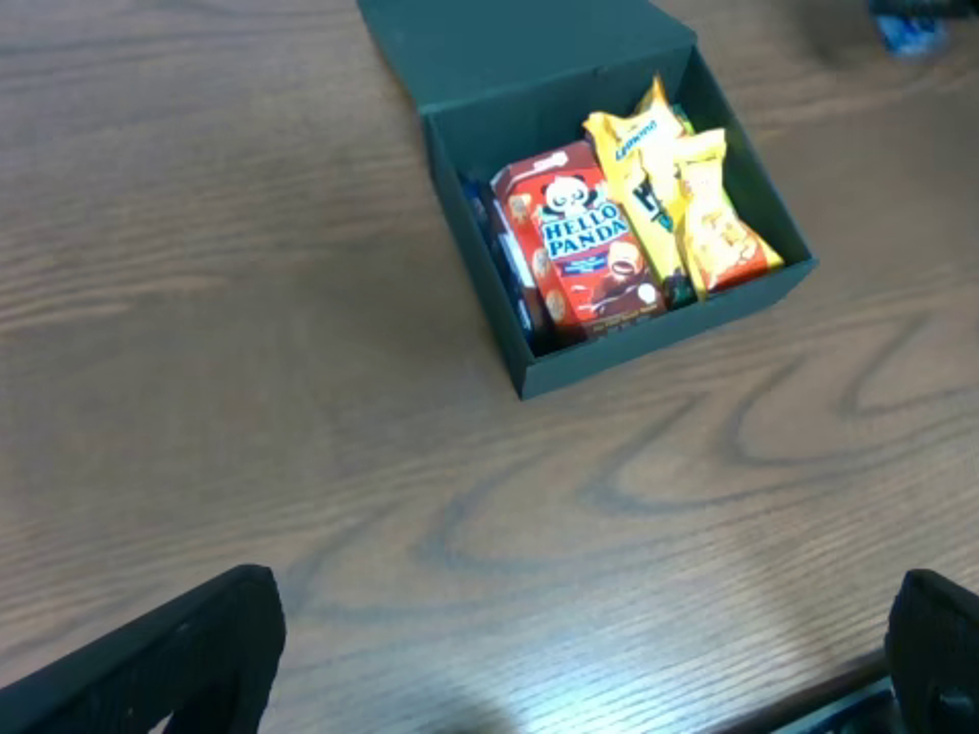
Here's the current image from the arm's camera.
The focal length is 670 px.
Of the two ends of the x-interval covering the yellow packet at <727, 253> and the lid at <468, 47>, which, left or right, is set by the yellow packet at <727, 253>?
right
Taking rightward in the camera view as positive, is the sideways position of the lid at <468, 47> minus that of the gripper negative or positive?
negative
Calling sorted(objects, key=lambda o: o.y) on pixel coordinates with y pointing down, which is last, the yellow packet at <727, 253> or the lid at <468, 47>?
the yellow packet
